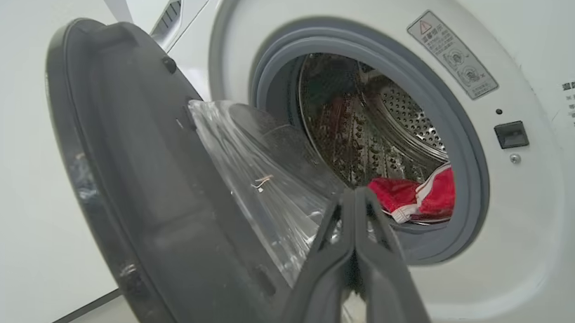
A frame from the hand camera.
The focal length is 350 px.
Between the surface at (x=529, y=37) and the surface at (x=499, y=314), which is further from where the shot was taken? -> The surface at (x=499, y=314).
Give me the depth of the surface at (x=543, y=21). (in centimeters) No need to be exact. Write numbers in words. -> Nineteen centimetres.
From where the camera is, is the surface at (x=337, y=43) the more distant one compared to the surface at (x=545, y=47)? (yes/no) -> Yes.
Need depth of the surface at (x=552, y=302) from the camera. (in centimeters) No need to be exact. Write numbers in words. -> Twenty-nine centimetres.
Measure the straight-line distance from the surface at (x=529, y=37) to the surface at (x=552, y=302). (in centimeters) No need to be exact. Write numbers in words. -> Twenty-six centimetres.
how far is it the surface at (x=499, y=314) to the surface at (x=543, y=21)
(in centimeters) No need to be exact. Write numbers in words. -> Thirty-two centimetres.
